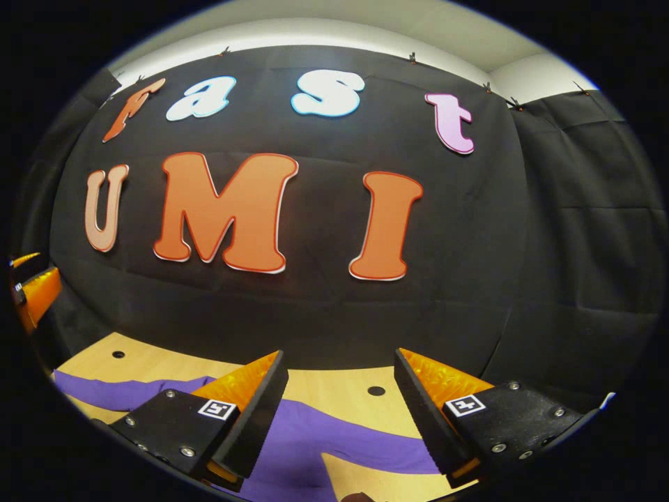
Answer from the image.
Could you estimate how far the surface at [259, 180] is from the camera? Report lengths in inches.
I'd say 18.2 inches.
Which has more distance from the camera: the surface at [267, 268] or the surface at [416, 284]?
It's the surface at [416, 284].
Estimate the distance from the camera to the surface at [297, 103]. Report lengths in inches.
18.6 inches or so.
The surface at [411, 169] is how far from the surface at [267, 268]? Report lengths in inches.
Approximately 18.1 inches.
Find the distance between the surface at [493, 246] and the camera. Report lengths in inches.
Estimated at 24.1 inches.
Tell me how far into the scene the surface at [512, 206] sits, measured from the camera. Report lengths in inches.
Close to 23.8 inches.
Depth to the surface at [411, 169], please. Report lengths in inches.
21.0 inches from the camera.
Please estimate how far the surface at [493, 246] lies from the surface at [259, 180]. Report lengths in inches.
About 28.6 inches, straight-line.
